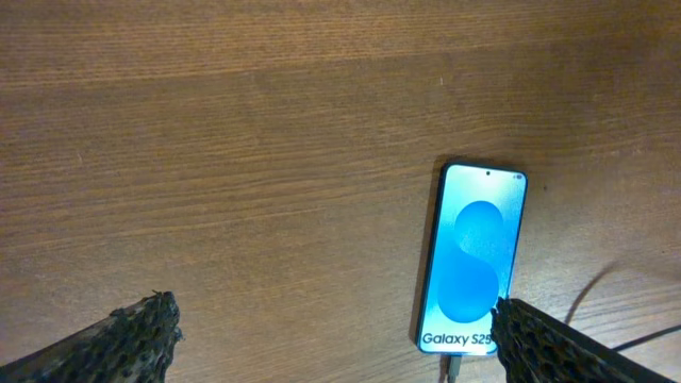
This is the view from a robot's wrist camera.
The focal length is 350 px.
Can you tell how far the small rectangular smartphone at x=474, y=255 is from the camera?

11.1 in

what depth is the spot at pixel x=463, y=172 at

10.8 in

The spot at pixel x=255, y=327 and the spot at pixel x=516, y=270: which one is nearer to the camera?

The spot at pixel x=255, y=327

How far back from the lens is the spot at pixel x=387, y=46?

10.2 in

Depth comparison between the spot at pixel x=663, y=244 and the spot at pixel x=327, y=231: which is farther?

The spot at pixel x=663, y=244

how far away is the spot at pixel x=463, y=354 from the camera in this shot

11.5 in

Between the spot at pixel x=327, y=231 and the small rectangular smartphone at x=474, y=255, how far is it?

4.9 in

